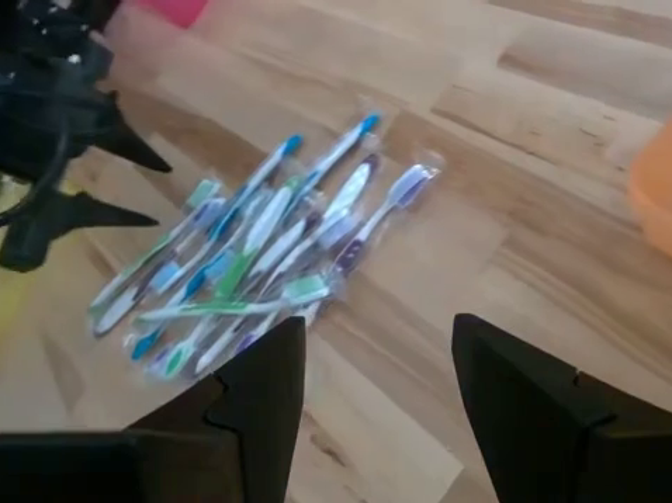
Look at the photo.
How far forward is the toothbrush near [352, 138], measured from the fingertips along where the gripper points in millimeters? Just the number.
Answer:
257
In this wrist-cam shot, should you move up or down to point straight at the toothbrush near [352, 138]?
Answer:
up
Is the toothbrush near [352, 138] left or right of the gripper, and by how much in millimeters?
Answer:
4 to the left
